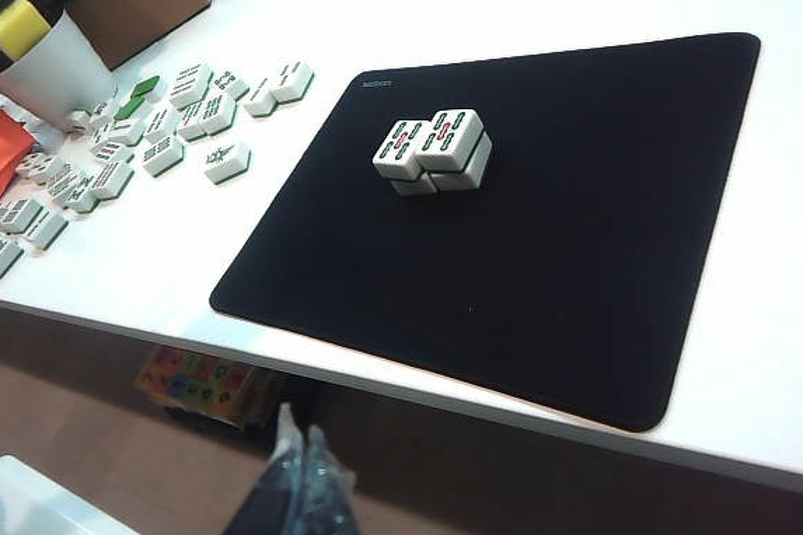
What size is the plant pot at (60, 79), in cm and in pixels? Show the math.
Actual size ≈ 13.2 cm
Edge pixels: (27, 108), (93, 49)
Apparent size = √((93 − 27)² + (108 − 49)²) = 89 px
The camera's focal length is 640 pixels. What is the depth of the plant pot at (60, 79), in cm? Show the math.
Depth = focal length × actual size ÷ apparent size = 640 × 13.2 ÷ 89 = 94.9 cm
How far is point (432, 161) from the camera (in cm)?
45.4
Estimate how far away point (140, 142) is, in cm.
85.2
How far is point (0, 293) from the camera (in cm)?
77.0
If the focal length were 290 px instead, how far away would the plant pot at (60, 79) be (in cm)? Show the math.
Depth = focal length × actual size ÷ apparent size = 290 × 13.2 ÷ 89 = 43.0 cm
